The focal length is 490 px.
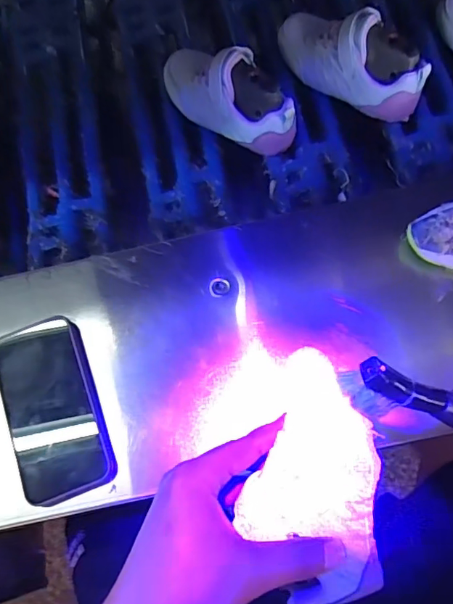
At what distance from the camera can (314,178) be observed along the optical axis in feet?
1.834

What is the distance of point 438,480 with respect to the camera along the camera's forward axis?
0.576 meters

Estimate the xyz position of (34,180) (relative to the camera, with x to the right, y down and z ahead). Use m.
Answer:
(-0.231, -0.145, 0.608)

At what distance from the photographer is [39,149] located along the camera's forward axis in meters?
0.626

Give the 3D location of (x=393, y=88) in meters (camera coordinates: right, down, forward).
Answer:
(0.181, -0.229, 0.537)

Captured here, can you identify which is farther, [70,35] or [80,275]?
[70,35]

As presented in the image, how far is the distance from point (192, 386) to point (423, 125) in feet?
1.310

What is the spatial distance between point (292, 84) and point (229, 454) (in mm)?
485

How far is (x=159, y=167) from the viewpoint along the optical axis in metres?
0.598

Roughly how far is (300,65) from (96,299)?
35.7 centimetres

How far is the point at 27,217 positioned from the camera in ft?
1.936

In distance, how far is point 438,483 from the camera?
57.5 cm

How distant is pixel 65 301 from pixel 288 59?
387 millimetres

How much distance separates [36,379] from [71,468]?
0.090m

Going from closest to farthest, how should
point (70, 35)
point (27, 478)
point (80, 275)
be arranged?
point (27, 478)
point (80, 275)
point (70, 35)

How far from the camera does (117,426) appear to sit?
0.460m

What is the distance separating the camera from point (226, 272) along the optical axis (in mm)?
496

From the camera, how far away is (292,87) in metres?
0.607

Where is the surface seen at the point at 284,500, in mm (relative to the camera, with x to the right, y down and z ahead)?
(34, 115, 276)

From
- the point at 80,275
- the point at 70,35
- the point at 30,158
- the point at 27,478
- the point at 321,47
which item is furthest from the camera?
the point at 70,35

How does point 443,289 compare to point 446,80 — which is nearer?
point 443,289

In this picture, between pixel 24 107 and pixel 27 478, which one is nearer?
pixel 27 478

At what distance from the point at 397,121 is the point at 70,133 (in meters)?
0.397
